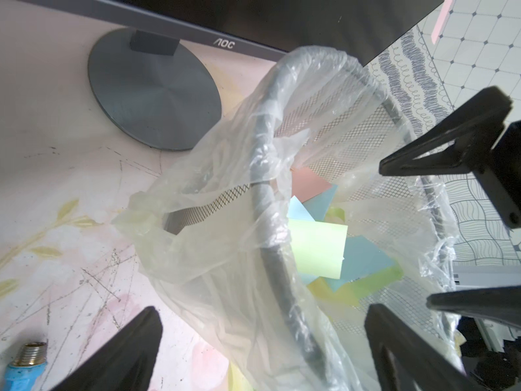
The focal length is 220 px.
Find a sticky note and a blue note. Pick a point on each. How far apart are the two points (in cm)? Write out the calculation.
Sticky note: at (317, 239), depth ≈ 21.6 cm
Blue note: at (317, 204), depth ≈ 25.8 cm
Offset in the image plane ≈ 3.1 cm
Depth offset = 25.8 - 21.6 = 4.2 cm
Distance = √(offset in the image plane² + depth offset²) = √(3.1² + 4.2²) = 5.2 cm
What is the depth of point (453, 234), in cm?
21.1
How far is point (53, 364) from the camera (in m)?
0.222
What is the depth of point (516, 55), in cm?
43.1
